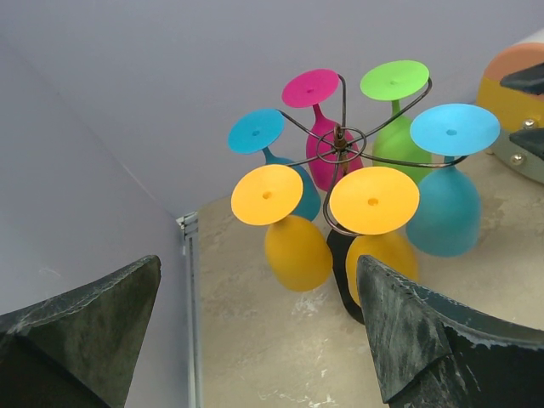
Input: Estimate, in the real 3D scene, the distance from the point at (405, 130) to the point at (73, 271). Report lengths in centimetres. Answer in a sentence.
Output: The point at (73, 271) lies at a distance from the point at (405, 130) of about 50 centimeters.
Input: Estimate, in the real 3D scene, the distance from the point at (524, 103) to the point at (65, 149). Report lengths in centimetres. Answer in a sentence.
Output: The point at (65, 149) lies at a distance from the point at (524, 103) of about 75 centimeters.
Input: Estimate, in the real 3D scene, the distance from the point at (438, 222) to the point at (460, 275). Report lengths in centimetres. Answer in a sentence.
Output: The point at (460, 275) lies at a distance from the point at (438, 222) of about 24 centimeters.
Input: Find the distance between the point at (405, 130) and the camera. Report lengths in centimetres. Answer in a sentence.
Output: The point at (405, 130) has a depth from the camera of 42 centimeters.
